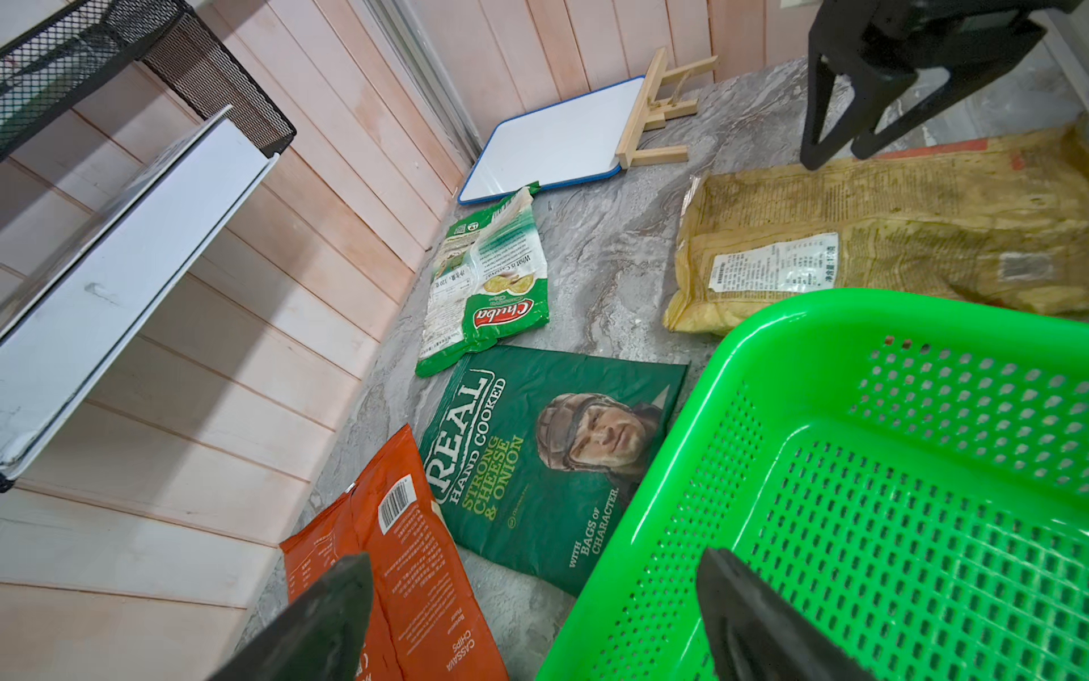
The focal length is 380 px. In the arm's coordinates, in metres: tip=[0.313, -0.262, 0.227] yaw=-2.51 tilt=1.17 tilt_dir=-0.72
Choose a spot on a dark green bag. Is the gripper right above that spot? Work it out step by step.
Dark green bag: at (546, 431)
Spot straight below the gripper: (675, 613)
Offset right in the picture ≈ -0.090 m
Offset up in the picture ≈ 0.135 m
Picture right, in the arm's axes = (cos(yaw), sin(yaw)) = (cos(-2.51), sin(-2.51)) = (-0.807, -0.590)
Picture up, in the arm's axes = (-sin(yaw), cos(yaw)) = (0.590, -0.807)
Move = offset right * picture right + offset up * picture up = -0.090 * (-0.807, -0.590) + 0.135 * (0.590, -0.807) = (0.152, -0.056) m
Goal = tip + move = (0.313, -0.262) + (0.152, -0.056) = (0.465, -0.318) m
Length of the move = sqrt(0.152^2 + (-0.056)^2) = 0.162 m
Lined up (within 0.02 m)? 0.162 >= 0.02, so no
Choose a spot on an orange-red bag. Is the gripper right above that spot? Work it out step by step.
Orange-red bag: at (429, 618)
Spot straight below the gripper: (675, 613)
Offset right in the picture ≈ -0.193 m
Offset up in the picture ≈ 0.005 m
Picture right, in the arm's axes = (cos(yaw), sin(yaw)) = (cos(-2.51), sin(-2.51)) = (-0.807, -0.590)
Picture up, in the arm's axes = (-sin(yaw), cos(yaw)) = (0.590, -0.807)
Move = offset right * picture right + offset up * picture up = -0.193 * (-0.807, -0.590) + 0.005 * (0.590, -0.807) = (0.159, 0.110) m
Goal = tip + move = (0.313, -0.262) + (0.159, 0.110) = (0.472, -0.152) m
Length of the move = sqrt(0.159^2 + 0.110^2) = 0.193 m
Lined up (within 0.02 m)? 0.193 >= 0.02, so no
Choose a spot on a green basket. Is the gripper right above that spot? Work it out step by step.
Green basket: at (875, 450)
Spot straight below the gripper: (675, 613)
Offset right in the picture ≈ 0.136 m
Offset up in the picture ≈ 0.079 m
Picture right, in the arm's axes = (cos(yaw), sin(yaw)) = (cos(-2.51), sin(-2.51)) = (-0.807, -0.590)
Picture up, in the arm's axes = (-sin(yaw), cos(yaw)) = (0.590, -0.807)
Move = offset right * picture right + offset up * picture up = 0.136 * (-0.807, -0.590) + 0.079 * (0.590, -0.807) = (-0.063, -0.144) m
Goal = tip + move = (0.313, -0.262) + (-0.063, -0.144) = (0.250, -0.406) m
Length of the move = sqrt((-0.063)^2 + (-0.144)^2) = 0.157 m
Lined up (within 0.02 m)? 0.157 >= 0.02, so no
